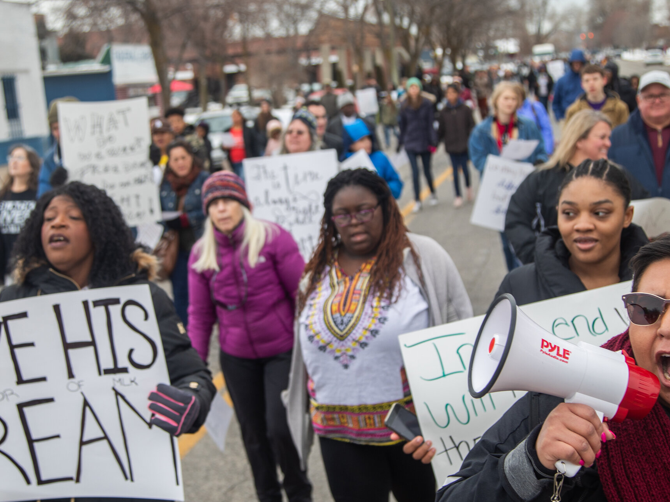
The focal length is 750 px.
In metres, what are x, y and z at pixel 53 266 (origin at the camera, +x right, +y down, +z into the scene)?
(-1.04, 0.06, 2.77)

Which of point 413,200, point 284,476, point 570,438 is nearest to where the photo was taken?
point 570,438

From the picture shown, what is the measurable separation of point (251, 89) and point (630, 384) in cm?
3516

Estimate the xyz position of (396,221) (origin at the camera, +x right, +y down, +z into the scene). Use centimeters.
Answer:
(25, -12, 301)

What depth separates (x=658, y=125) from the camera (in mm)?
4637

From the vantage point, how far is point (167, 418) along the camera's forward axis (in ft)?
8.11

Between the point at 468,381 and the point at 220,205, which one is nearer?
the point at 468,381

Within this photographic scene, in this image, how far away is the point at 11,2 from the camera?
25769 millimetres

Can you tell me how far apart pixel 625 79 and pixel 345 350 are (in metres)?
10.7

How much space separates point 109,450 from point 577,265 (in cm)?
176

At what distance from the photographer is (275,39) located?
37.7m

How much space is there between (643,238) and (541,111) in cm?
528

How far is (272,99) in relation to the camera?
33.8 metres

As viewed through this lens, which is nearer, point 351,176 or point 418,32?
point 351,176

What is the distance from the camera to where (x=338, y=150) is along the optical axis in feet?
26.8

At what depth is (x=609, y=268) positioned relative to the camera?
253 centimetres

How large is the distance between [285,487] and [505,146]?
4123mm

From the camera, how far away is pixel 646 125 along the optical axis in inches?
184

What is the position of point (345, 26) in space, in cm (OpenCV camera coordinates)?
(42, -881, 2932)

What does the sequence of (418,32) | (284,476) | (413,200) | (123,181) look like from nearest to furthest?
1. (284,476)
2. (123,181)
3. (413,200)
4. (418,32)

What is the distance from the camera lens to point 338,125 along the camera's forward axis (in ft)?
27.9

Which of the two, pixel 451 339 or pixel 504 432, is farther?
pixel 451 339

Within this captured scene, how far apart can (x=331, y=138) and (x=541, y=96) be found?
23.2 m
